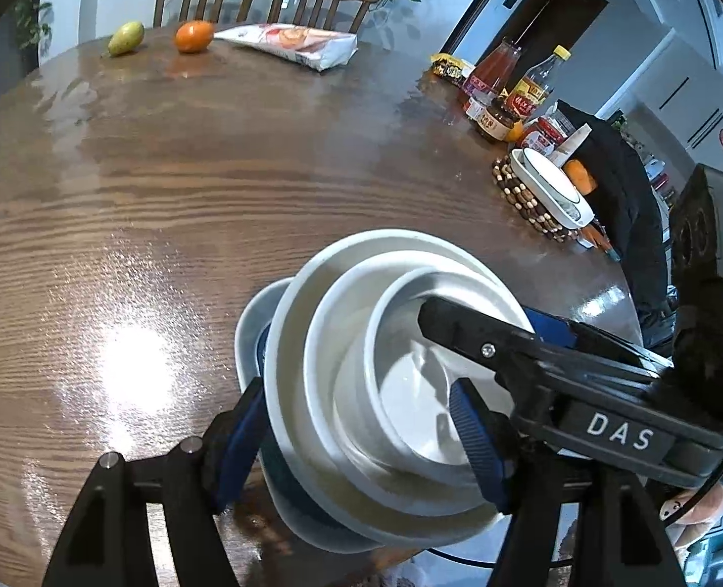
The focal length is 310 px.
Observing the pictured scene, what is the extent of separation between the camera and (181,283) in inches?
6.32

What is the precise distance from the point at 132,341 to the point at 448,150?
15.57 inches

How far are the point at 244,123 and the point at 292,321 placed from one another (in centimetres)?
24.5

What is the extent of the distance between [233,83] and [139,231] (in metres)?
0.241

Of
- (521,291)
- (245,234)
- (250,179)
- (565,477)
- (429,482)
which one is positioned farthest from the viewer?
(521,291)

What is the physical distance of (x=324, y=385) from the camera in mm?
101

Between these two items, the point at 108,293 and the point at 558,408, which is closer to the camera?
the point at 558,408

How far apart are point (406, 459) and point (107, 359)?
15.6cm

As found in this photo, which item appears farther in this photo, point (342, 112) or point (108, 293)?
point (342, 112)

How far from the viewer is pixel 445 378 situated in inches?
5.67

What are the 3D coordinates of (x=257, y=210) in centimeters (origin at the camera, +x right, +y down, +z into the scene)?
(-7.4, -5.9, 20.6)

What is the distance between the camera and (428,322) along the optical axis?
124mm

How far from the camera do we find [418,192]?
0.939ft

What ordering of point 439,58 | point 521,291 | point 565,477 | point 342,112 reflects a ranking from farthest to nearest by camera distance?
point 439,58, point 342,112, point 521,291, point 565,477

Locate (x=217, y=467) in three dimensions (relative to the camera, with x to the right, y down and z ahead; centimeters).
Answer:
(-3.9, 4.6, 6.6)

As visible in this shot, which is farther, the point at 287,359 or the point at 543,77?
the point at 543,77

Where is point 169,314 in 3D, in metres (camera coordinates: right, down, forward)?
(-0.107, 0.011, 0.149)

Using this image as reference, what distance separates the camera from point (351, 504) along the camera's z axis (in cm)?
8.1

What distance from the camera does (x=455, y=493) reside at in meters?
0.094

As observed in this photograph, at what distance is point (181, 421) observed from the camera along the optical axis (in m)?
0.126

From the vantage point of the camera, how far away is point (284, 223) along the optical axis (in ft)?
0.686

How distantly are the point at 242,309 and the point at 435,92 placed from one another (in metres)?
0.551
